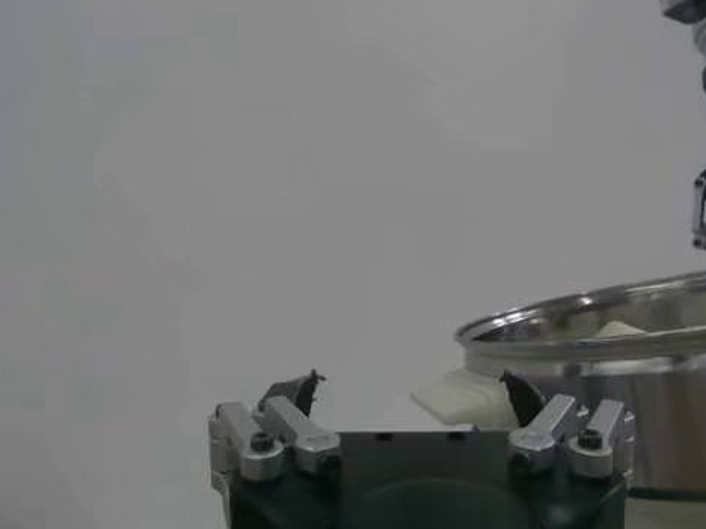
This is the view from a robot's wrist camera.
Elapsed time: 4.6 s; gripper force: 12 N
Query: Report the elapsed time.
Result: The elapsed time is 4.6 s.
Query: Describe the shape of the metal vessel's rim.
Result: The rim is round, appearing as a flattened oval from this angle.
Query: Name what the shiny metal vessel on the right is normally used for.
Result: Cooking or steaming food
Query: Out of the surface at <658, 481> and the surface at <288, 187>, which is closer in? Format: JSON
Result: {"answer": "surface at <658, 481>"}
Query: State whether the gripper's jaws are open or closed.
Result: Open
